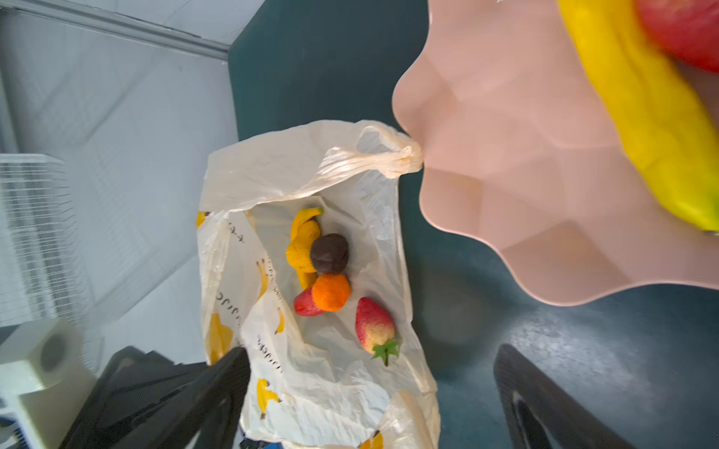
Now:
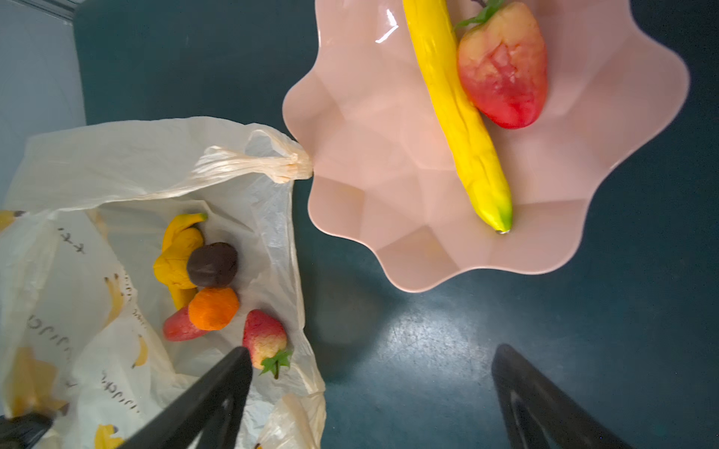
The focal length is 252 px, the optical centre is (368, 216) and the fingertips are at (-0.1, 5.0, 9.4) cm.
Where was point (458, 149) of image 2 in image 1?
[629, 117]
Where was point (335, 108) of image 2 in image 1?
[446, 91]
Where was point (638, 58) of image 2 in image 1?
out of view
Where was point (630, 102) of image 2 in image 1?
out of view
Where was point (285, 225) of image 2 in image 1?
[391, 218]
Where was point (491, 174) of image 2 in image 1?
[696, 148]
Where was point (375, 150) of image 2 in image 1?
[495, 132]
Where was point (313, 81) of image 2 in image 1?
[423, 65]
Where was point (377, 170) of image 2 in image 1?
[498, 155]
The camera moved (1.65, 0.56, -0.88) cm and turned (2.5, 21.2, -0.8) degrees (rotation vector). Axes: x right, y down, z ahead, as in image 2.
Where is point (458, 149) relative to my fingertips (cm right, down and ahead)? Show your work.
In image 1: (629, 117)
Lens distortion: small
Without the rotation = (629, 117) rotated by (-2.5, -21.2, 0.8) degrees = (483, 153)
Shift in x = 483 - 458 = 25 px
Pixels from centre = 483 - 368 = 115 px
Depth = (focal length * move right - pixels from centre * move ahead) / shift = (252 * 1.65 - 115 * (-0.88)) / 25 = (415.8 - (-101.2)) / 25 = 517 / 25 = 20.7 cm
Right of the camera ≈ 7.3 cm
Down from the camera ≈ -5.1 cm
Offset = (right, down, depth) - fingertips = (7.3, -5.1, 20.7) - (-0.1, 5.0, 9.4) = (7.4, -10.1, 11.3) cm
Would the fingertips close on that exact spot? no
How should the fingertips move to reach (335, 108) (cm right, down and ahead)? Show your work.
In image 1: (446, 91)
Lens distortion: small
Without the rotation = (446, 91) rotated by (-2.5, -21.2, 0.8) degrees = (351, 110)
Shift in x = 351 - 335 = 16 px
Pixels from centre = 351 - 368 = -17 px
Depth = (focal length * move right - pixels from centre * move ahead) / shift = (252 * 1.65 - (-17) * (-0.88)) / 16 = (415.8 - 14.96) / 16 = 400.84 / 16 = 25.1 cm
Right of the camera ≈ -3.4 cm
Down from the camera ≈ -10.1 cm
Offset = (right, down, depth) - fingertips = (-3.4, -10.1, 25.1) - (-0.1, 5.0, 9.4) = (-3.3, -15.1, 15.7) cm
Would the fingertips close on that exact spot? no
